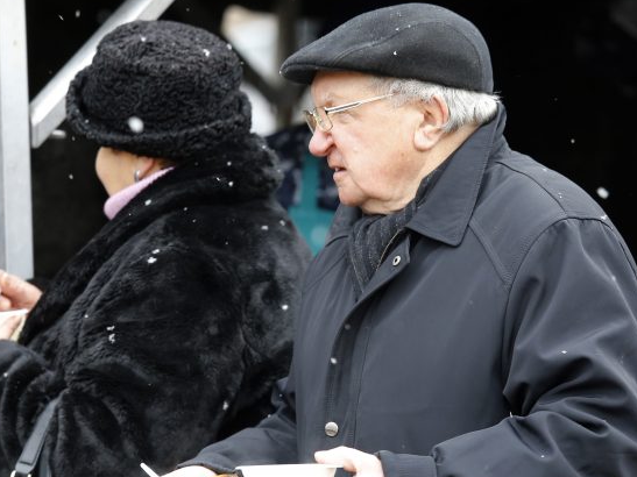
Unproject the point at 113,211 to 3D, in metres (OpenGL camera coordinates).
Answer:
(-0.44, 0.06, -6.29)

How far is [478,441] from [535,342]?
186mm

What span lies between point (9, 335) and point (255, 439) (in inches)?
46.0

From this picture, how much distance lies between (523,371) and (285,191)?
6299mm

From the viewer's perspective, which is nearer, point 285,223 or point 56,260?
point 285,223

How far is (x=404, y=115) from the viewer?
484 cm

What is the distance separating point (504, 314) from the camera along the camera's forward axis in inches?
178

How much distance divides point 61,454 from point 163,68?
2.89 ft

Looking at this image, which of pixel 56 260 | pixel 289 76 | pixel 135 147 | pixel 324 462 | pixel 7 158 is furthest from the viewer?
pixel 56 260

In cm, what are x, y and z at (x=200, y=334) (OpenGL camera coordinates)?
(-23, -19, -574)

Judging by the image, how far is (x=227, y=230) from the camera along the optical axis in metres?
6.05

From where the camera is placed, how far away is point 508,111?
11836 mm

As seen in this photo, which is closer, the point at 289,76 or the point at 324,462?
the point at 324,462

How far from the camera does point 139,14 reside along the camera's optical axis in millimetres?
7591

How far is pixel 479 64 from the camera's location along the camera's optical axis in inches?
192

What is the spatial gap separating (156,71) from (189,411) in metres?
0.75

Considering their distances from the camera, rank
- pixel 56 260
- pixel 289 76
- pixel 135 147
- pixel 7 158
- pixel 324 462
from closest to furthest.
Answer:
pixel 324 462, pixel 289 76, pixel 135 147, pixel 7 158, pixel 56 260

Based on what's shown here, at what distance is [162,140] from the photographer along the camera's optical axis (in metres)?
6.05

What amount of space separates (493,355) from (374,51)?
0.57 metres

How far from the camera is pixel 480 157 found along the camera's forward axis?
4.85m

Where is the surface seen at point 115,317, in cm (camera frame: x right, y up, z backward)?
(-39, -15, -572)

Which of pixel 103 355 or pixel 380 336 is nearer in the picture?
pixel 380 336

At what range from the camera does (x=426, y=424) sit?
4537mm
